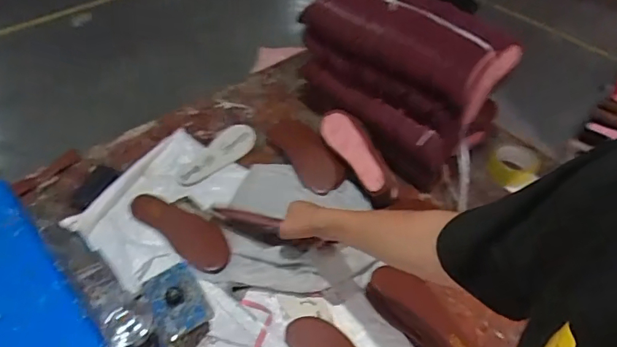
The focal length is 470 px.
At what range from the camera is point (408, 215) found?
57.4cm

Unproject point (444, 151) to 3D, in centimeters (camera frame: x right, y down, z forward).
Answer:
(27.7, -4.6, 96.8)

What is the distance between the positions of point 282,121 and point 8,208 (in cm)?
71.2

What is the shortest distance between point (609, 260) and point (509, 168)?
81.6cm

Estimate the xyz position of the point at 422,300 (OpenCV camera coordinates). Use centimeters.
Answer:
(19.8, 22.1, 82.7)

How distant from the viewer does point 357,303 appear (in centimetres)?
81.5

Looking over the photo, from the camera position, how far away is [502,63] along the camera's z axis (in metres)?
0.89

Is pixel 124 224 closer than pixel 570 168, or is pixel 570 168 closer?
pixel 570 168

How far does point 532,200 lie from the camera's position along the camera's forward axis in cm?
37.1

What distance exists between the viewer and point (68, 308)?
42.8cm

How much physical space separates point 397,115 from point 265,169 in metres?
0.30

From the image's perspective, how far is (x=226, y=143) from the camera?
109.2 centimetres

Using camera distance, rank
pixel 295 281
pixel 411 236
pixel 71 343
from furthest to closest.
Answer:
1. pixel 295 281
2. pixel 411 236
3. pixel 71 343

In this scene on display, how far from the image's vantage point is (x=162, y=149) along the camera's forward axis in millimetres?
1014

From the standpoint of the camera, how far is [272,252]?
33.29 inches

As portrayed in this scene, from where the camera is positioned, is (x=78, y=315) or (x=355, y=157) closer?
(x=78, y=315)

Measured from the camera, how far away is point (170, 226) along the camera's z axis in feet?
2.88

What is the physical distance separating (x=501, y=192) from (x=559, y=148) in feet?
4.11

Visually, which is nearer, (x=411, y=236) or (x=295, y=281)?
(x=411, y=236)

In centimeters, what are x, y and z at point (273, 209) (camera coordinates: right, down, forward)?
(-7.2, 7.6, 98.3)

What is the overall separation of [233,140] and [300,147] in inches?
6.21

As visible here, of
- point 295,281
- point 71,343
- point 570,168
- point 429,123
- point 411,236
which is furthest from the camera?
point 429,123

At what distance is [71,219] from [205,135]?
0.34 meters
